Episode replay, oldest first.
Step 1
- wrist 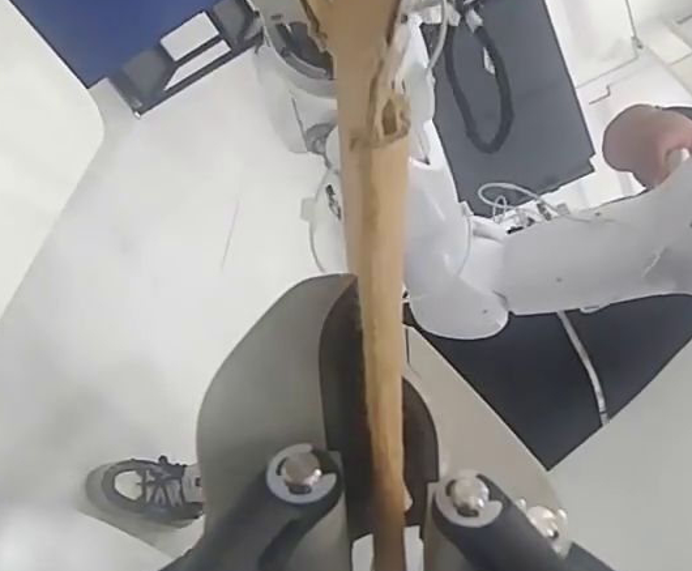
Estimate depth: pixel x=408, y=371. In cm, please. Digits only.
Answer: 11.5
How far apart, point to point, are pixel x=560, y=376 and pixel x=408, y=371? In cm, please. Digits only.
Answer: 78.9
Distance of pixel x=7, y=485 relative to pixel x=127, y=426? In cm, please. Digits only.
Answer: 33.7
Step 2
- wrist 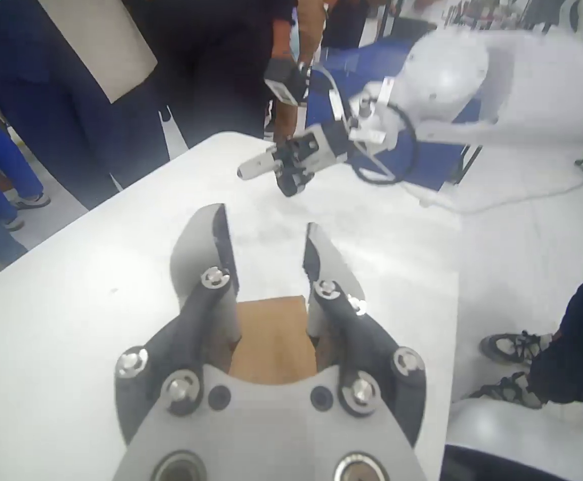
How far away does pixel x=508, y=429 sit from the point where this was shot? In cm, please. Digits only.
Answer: 52.1
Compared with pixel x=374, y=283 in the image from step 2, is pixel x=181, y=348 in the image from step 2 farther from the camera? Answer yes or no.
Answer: no
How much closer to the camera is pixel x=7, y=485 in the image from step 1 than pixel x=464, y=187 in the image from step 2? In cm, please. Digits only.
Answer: 57.2
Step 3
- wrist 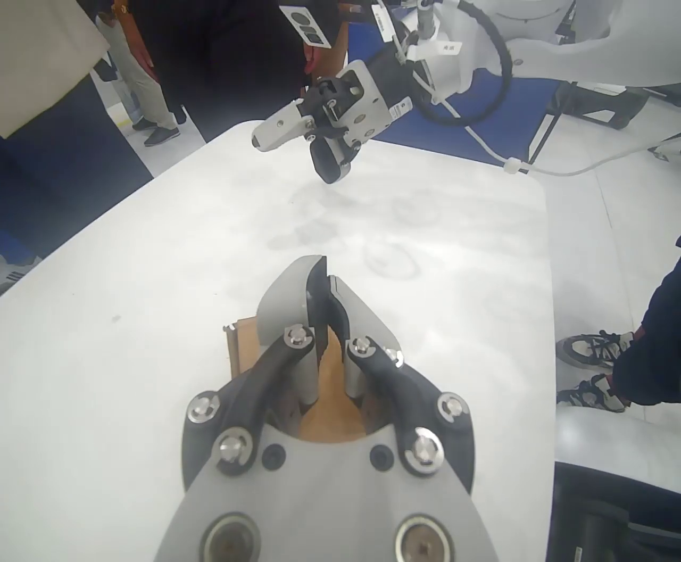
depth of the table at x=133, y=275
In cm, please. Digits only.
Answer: 30.0
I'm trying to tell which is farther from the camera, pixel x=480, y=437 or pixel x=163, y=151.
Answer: pixel x=163, y=151
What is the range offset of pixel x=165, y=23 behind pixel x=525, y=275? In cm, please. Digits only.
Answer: 26.2
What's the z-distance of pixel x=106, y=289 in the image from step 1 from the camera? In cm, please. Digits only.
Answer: 158.3
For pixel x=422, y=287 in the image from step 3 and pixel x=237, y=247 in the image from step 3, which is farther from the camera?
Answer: pixel x=237, y=247 in the image from step 3
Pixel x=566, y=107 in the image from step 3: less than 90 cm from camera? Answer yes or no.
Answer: no
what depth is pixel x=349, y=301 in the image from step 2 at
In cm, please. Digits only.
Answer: 9.1
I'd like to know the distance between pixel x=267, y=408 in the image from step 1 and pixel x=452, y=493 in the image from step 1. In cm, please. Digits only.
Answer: 3.7
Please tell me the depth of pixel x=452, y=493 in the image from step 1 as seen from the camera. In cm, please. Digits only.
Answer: 8.7
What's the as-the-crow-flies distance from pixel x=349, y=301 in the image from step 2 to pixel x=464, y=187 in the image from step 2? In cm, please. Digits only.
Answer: 203.0
